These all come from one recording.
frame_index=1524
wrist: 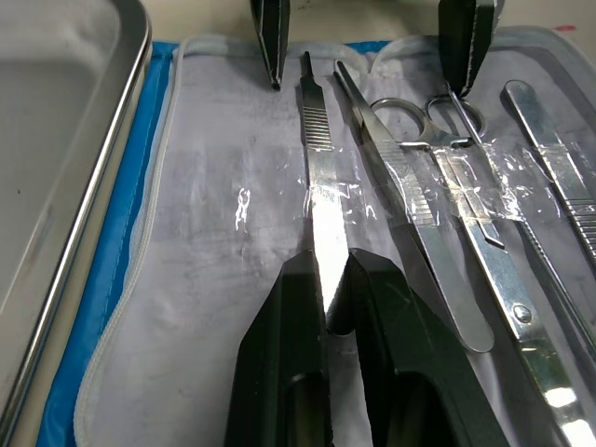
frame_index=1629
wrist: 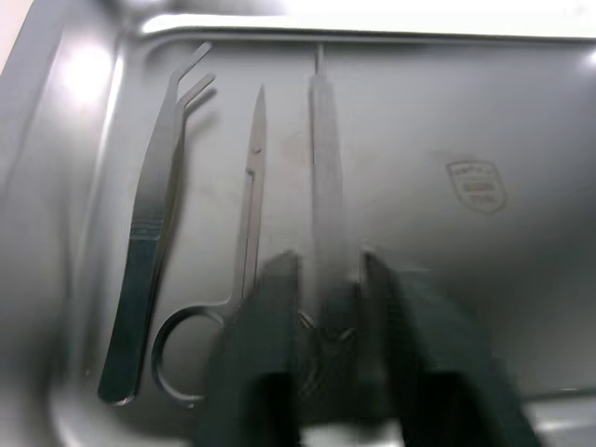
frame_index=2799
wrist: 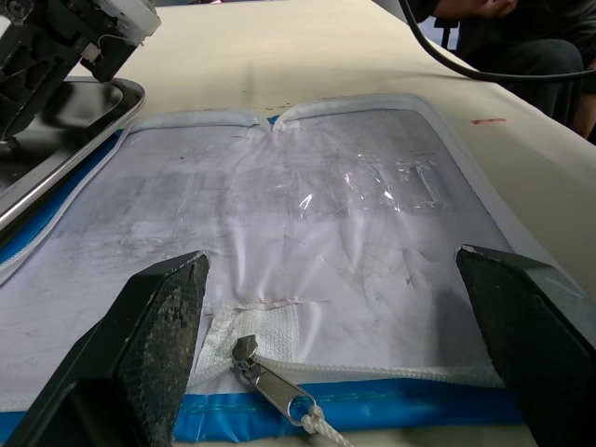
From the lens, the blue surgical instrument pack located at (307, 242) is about 122 mm away.
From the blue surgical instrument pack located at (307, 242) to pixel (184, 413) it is 61 mm.
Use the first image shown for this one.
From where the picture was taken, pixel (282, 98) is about 143 mm away.
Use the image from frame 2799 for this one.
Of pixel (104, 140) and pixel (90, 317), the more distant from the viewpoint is pixel (104, 140).
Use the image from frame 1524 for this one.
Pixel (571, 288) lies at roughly 108 mm from the camera.
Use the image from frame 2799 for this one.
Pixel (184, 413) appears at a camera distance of 83 mm.
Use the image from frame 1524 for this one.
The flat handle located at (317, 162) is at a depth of 127 mm.
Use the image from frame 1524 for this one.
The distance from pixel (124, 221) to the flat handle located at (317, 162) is 66 mm.
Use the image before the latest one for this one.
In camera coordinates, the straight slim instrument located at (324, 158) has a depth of 128 mm.
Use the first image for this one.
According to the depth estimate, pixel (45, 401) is 92 mm from the camera.
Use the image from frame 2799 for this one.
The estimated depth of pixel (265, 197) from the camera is 142 mm.
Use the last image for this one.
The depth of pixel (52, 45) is 162 mm.
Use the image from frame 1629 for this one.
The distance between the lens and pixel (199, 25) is 148 mm.
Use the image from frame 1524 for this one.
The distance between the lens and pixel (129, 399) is 90 mm.
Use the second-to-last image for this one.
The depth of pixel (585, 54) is 162 mm.
